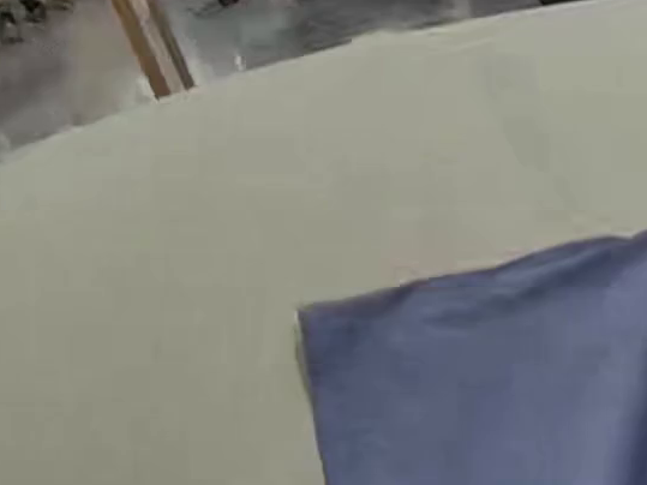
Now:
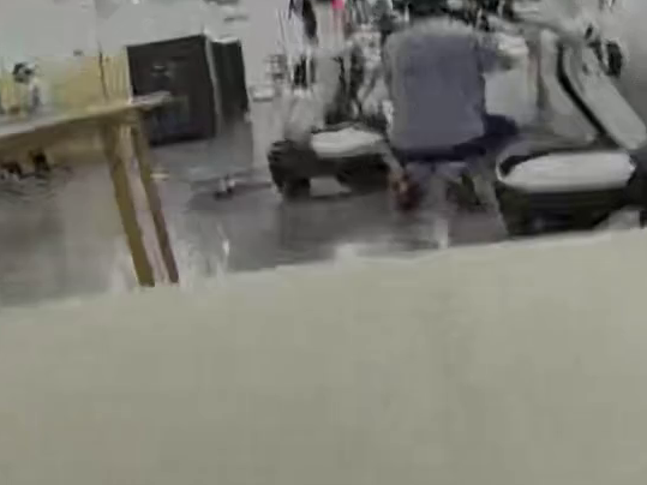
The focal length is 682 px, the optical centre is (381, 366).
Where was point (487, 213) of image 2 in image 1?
out of view
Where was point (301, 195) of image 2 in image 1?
out of view
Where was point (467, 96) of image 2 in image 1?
out of view
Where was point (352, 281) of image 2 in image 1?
[386, 55]
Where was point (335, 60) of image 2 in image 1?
out of view
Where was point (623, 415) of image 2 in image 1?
out of view
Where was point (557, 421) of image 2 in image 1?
out of view
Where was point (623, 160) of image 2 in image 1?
out of view
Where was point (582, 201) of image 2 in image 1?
out of view
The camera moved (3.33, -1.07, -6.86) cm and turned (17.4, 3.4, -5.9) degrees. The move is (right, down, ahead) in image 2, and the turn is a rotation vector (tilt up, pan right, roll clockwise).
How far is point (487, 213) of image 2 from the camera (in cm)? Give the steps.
Same point in image 1: out of view, so can't triangulate
Estimated depth ≈ 318.9 cm
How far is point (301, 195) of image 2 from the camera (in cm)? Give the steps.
Same point in image 1: out of view, so can't triangulate
Estimated depth ≈ 380.7 cm
